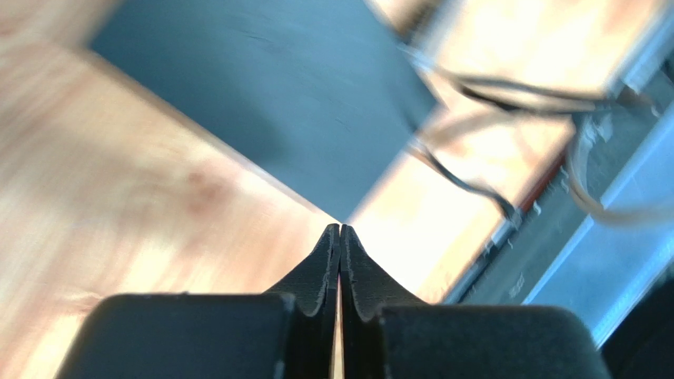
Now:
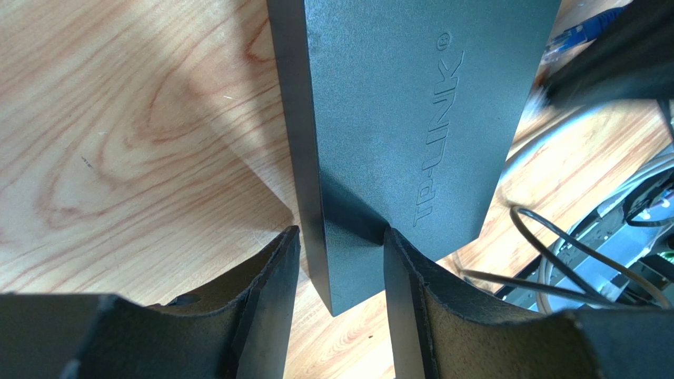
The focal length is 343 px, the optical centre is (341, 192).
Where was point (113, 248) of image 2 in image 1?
[13, 141]
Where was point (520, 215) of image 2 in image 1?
[485, 91]
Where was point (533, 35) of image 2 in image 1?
out of view
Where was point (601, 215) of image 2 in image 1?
[630, 85]
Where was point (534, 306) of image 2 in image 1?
[592, 217]
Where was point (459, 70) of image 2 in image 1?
out of view
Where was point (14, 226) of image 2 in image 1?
out of view
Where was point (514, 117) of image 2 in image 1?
out of view
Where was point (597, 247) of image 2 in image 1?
[654, 131]
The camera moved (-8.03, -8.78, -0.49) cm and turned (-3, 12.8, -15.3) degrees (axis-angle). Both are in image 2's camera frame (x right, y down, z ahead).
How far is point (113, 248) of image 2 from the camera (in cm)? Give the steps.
In image 1: (13, 141)
Lens distortion: small
Corrected for the turn = (13, 141) rotated by (3, -12.8, 15.3) degrees = (-146, -21)
Parallax in y = -21 - 248 = -269 px
Pixels from centre = -21 - 192 = -213 px
Depth = (focal length · move down - pixels from centre · move ahead) / parallax = (343 · (-8.78) - (-213) · (-0.49)) / (-269) = (-3011.54 - 104.37) / (-269) = -3115.91 / (-269) = 11.6 cm
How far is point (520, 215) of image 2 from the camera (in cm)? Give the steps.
In image 1: (485, 91)
Lens distortion: small
Corrected for the turn = (485, 91) rotated by (3, -12.8, 15.3) degrees = (425, 109)
Parallax in y = 109 - 215 = -106 px
Pixels from centre = 109 - 192 = -83 px
Depth = (focal length · move down - pixels from centre · move ahead) / parallax = (343 · (-8.78) - (-83) · (-0.49)) / (-106) = (-3011.54 - 40.67) / (-106) = -3052.21 / (-106) = 28.8 cm
